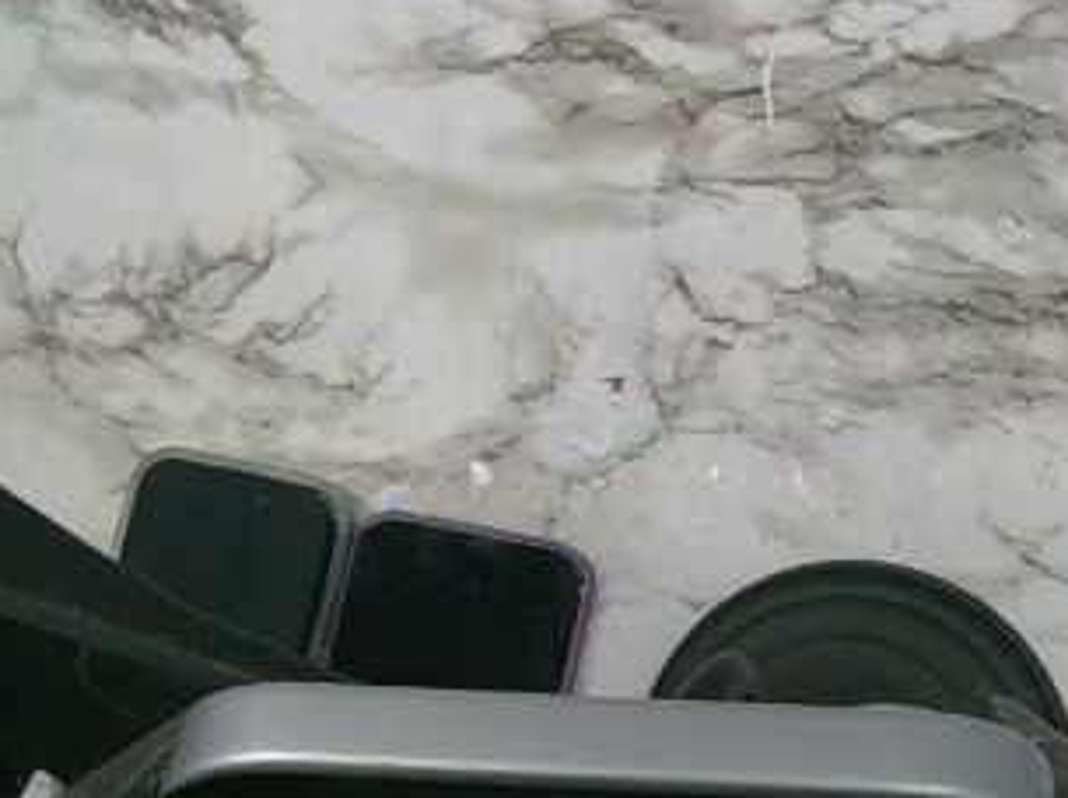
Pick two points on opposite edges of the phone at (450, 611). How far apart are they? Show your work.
Actual size ≈ 6.9 cm
Edge pixels: (345, 591), (579, 636)
Size in the image = √((579 − 345)² + (636 − 591)²) = 238 px
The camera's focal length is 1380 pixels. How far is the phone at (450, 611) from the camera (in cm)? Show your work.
Distance = focal length × actual size / size in the image = 1380 × 6.9 / 238 = 40.0 cm
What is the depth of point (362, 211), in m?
0.41
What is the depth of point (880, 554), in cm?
36.1
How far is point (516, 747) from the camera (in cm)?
10.4
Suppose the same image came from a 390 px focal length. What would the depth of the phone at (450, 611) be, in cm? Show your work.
Distance = focal length × actual size / size in the image = 390 × 6.9 / 238 = 11.3 cm
